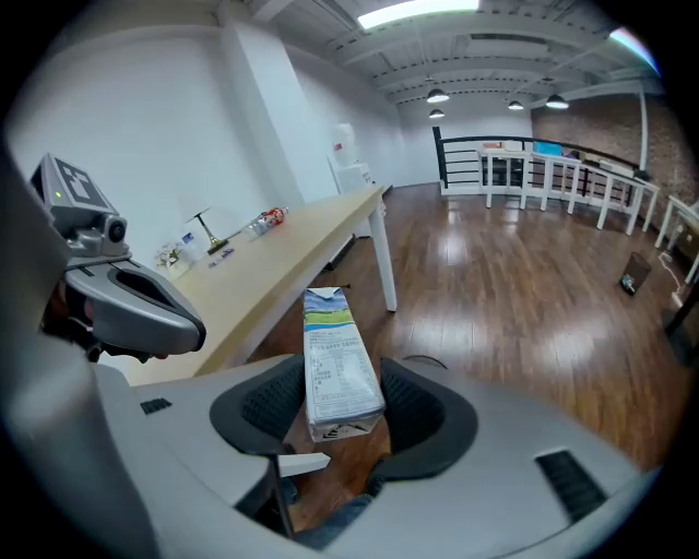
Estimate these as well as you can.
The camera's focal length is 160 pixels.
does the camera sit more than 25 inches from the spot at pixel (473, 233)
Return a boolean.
True

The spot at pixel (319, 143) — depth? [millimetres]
1284 millimetres

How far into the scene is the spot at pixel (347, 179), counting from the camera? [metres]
1.594 metres

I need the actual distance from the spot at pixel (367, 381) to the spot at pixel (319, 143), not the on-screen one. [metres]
1.803 metres

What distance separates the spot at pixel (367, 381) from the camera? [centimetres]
8.3 centimetres

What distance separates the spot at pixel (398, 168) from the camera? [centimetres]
376.8 centimetres

